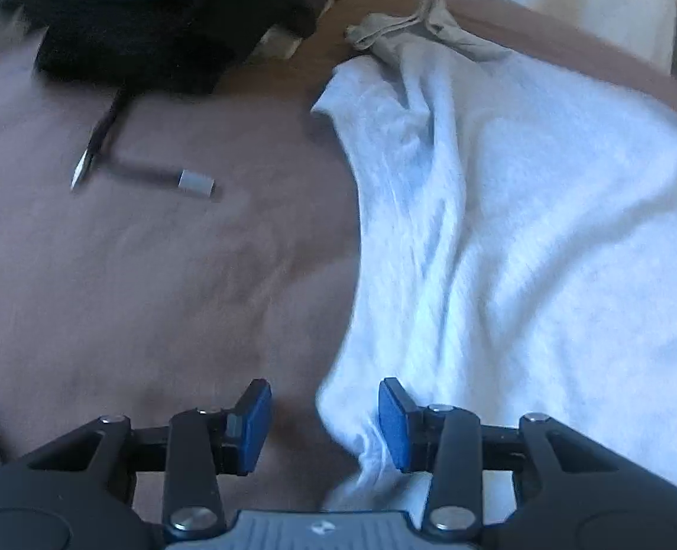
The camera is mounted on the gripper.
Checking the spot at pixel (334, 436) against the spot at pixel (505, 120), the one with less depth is the spot at pixel (334, 436).
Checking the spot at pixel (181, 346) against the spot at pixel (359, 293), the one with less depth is the spot at pixel (181, 346).
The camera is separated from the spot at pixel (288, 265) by 21.0 centimeters.
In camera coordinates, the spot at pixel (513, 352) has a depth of 18.3 centimeters.
